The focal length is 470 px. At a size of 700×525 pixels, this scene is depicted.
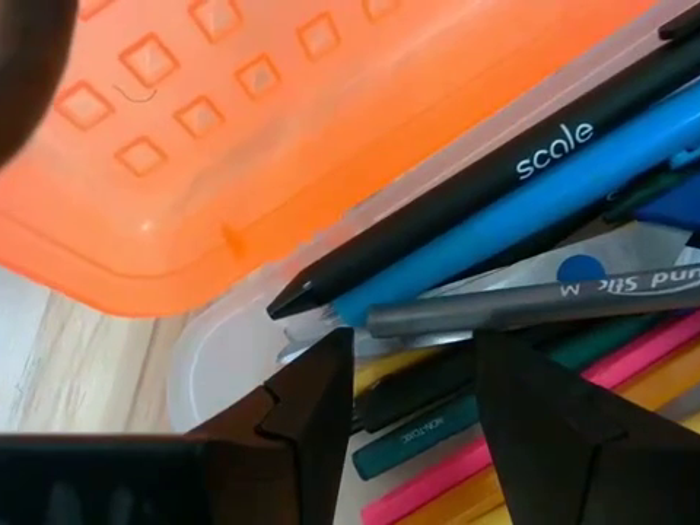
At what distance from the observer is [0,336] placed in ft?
0.622

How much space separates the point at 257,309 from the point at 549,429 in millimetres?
99

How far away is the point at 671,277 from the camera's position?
87 mm

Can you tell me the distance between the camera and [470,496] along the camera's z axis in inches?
4.25

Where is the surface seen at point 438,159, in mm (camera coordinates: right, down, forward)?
(27, -31, 142)

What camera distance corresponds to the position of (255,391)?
74mm

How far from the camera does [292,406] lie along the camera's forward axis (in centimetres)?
6.8

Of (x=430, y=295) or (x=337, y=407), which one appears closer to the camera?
(x=337, y=407)

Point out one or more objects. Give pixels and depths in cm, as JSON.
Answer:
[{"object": "grey pen", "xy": [603, 292], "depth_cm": 9.1}, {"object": "black pen", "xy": [515, 161], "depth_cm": 10.5}, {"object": "blue pen", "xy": [588, 183], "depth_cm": 10.1}]

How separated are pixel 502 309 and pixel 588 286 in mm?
18

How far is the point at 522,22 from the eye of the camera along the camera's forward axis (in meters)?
0.148

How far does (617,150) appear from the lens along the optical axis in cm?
9.9

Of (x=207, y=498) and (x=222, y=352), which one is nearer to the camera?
(x=207, y=498)

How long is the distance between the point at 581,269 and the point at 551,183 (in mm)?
20

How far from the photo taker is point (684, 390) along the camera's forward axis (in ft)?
0.327

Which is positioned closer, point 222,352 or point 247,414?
point 247,414

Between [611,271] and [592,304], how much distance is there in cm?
1.3

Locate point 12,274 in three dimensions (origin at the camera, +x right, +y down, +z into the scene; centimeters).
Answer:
(-13.8, 0.5, 19.8)
